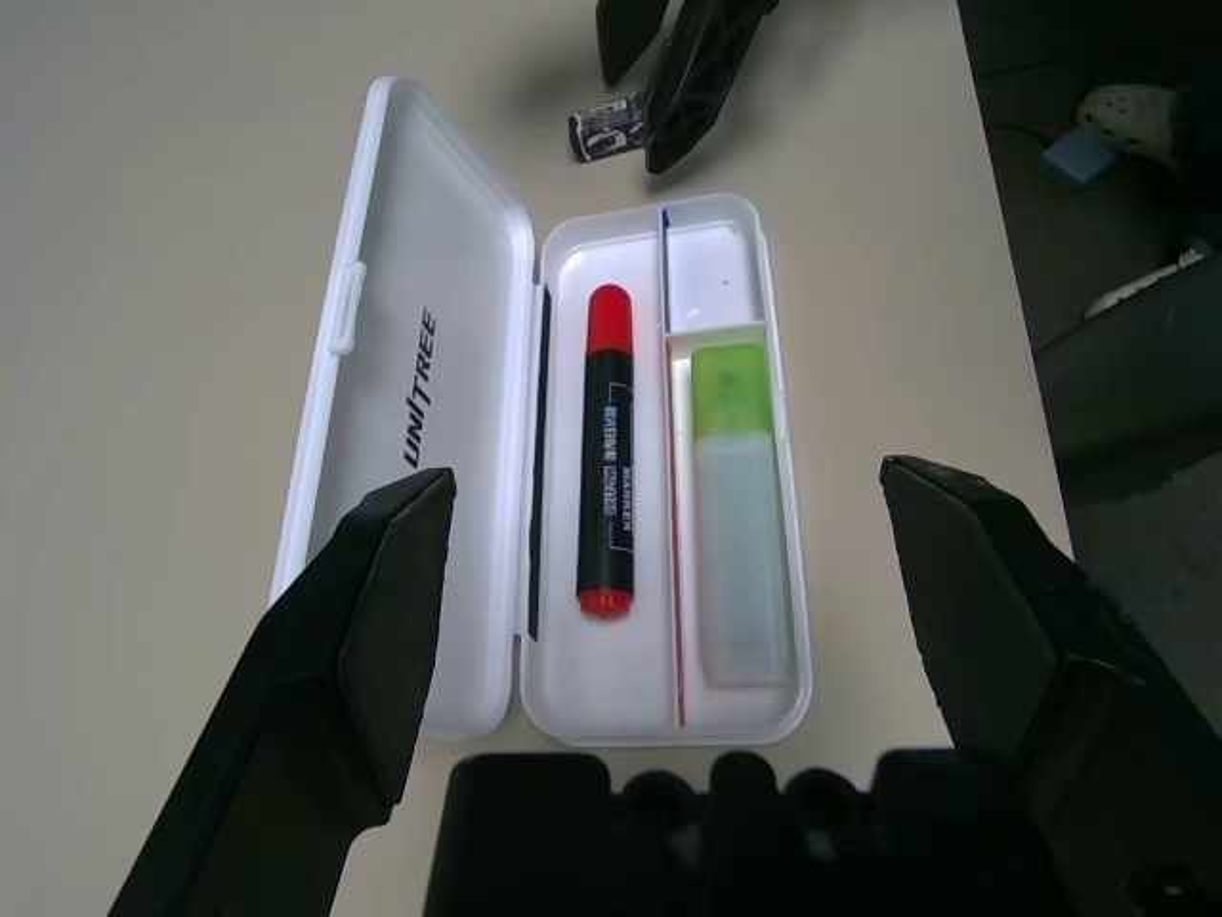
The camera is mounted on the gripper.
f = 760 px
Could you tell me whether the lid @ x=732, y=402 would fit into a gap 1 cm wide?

No

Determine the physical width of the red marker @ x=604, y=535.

1.6 cm

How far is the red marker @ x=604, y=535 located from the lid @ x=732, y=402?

6.2 cm

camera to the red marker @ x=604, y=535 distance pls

24.4 cm

